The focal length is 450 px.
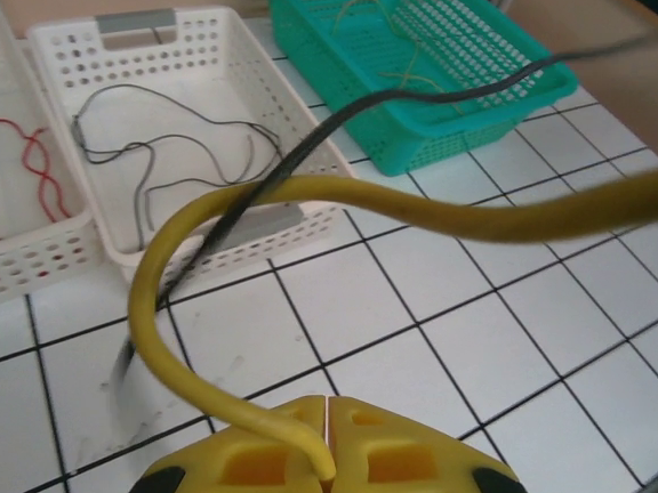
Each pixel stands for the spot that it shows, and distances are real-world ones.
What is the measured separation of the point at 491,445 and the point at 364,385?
0.372ft

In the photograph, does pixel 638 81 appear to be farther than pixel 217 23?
Yes

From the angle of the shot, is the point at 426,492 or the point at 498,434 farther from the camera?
the point at 498,434

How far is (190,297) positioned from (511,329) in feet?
0.986

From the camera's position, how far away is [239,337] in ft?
1.229

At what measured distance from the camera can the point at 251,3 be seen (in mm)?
643

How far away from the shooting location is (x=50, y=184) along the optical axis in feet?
1.358

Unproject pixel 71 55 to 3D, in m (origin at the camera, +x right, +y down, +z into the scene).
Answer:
(-0.261, -0.194, 0.450)

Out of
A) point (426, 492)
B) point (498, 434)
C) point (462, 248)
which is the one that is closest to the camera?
point (426, 492)

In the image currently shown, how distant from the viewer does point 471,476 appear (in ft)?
0.205

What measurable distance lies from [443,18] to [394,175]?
0.274 m

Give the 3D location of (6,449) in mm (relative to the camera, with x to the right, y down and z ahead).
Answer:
(-219, 138, 295)

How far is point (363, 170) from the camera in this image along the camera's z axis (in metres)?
0.515

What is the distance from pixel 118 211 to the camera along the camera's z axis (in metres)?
0.415

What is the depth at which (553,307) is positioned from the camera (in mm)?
460

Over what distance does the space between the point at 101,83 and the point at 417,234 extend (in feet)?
1.249

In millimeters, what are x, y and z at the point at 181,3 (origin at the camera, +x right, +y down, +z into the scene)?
(-195, -320, 592)

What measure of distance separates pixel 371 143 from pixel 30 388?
0.389 meters

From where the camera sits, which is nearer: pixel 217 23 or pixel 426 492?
pixel 426 492

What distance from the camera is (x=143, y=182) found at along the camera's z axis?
439 millimetres

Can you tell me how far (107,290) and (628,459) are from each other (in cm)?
46.4

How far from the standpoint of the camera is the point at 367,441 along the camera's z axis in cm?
7.2

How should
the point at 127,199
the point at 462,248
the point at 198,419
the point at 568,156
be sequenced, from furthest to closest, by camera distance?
the point at 568,156 → the point at 462,248 → the point at 127,199 → the point at 198,419
